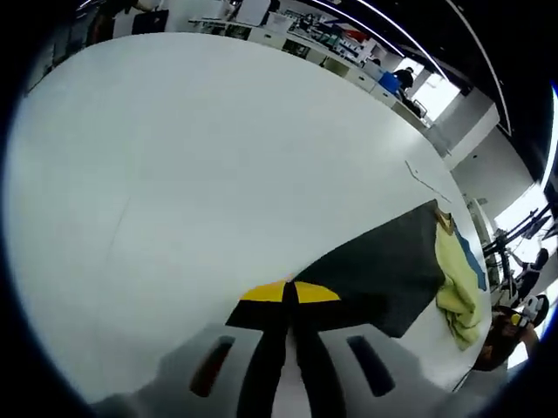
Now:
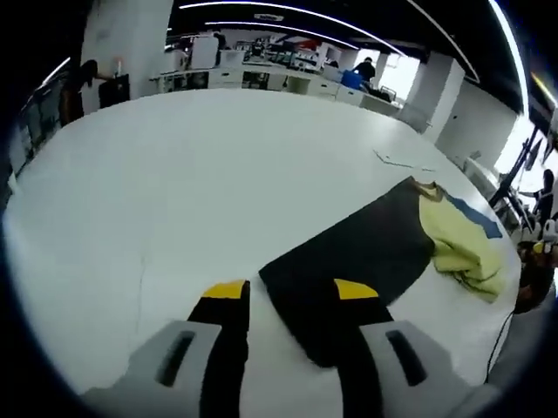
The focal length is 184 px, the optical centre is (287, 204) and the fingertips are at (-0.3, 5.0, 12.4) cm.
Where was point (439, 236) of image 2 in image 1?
[448, 271]
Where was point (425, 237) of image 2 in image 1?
[438, 268]
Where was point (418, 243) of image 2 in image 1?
[432, 274]
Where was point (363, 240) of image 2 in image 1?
[389, 257]
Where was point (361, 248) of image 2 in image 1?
[387, 265]
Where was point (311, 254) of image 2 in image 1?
[340, 262]
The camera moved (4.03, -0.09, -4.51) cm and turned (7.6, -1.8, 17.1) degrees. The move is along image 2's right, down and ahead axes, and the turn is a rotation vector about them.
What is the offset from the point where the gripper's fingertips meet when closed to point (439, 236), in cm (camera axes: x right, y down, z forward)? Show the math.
Same point in image 1: (448, 271)
Lens distortion: too large to triangulate
Depth by eye ≈ 21.6 cm
Right of the camera ≈ 24.4 cm
Down from the camera ≈ 5.1 cm
Offset = (right, down, depth) − fingertips = (24.4, 5.1, 21.6) − (-0.3, 5.0, 12.4) = (24.7, 0.1, 9.2) cm
Between the fingers? no
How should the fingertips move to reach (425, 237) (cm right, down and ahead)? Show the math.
Same point in image 1: (438, 268)
Lens distortion: too large to triangulate
Depth by eye ≈ 22.6 cm
Right of the camera ≈ 21.5 cm
Down from the camera ≈ 5.1 cm
Offset = (right, down, depth) − fingertips = (21.5, 5.1, 22.6) − (-0.3, 5.0, 12.4) = (21.8, 0.1, 10.2) cm
Between the fingers? no
